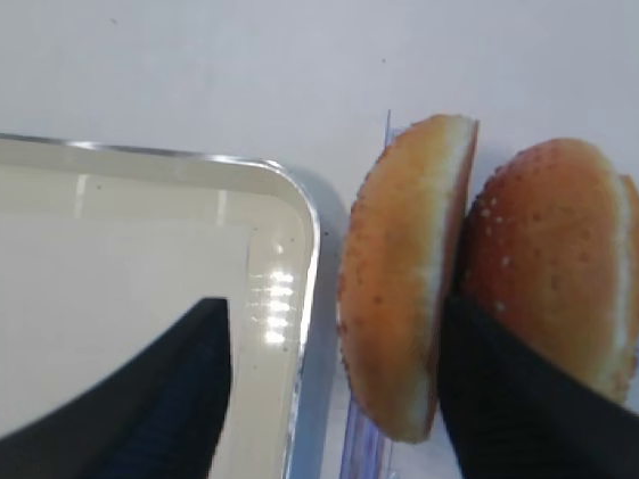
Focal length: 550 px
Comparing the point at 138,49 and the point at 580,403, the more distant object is the point at 138,49.
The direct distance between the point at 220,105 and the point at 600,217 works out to 171 mm.
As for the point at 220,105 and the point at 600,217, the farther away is the point at 220,105.
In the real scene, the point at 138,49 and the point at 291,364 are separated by 157 mm, point to point.
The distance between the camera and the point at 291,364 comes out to 227 mm.
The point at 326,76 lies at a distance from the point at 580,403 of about 188 mm.
